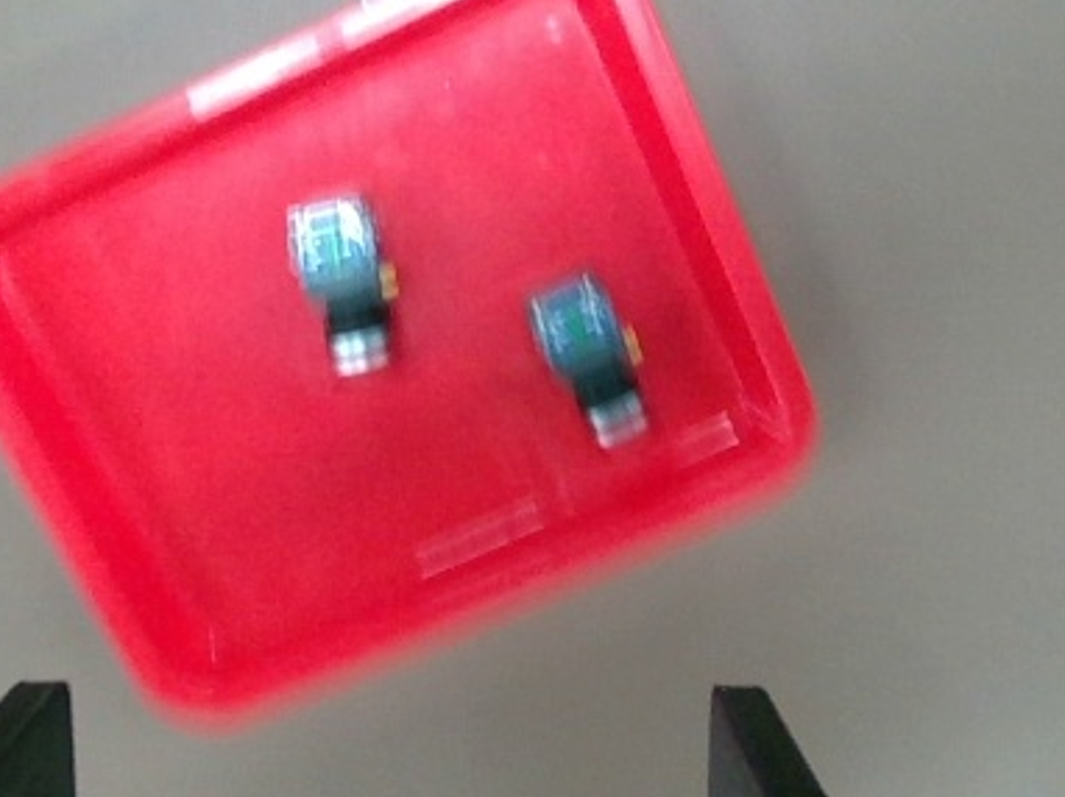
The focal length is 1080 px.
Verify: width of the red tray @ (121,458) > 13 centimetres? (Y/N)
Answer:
Y.
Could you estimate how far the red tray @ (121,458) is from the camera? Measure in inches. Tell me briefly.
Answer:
The red tray @ (121,458) has a depth from the camera of 19.8 inches.
